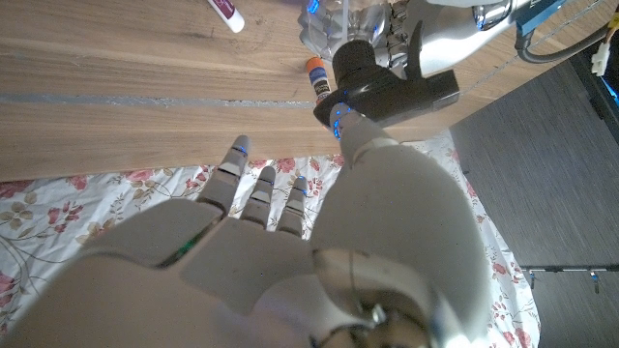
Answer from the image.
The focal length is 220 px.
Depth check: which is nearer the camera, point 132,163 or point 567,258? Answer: Point 132,163 sits closer.
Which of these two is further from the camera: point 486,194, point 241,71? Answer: My answer is point 486,194.
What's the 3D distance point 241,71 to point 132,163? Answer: ~13.7 inches
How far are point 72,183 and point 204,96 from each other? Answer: Around 15.2 inches, point to point.
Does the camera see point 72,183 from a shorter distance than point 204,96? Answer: No
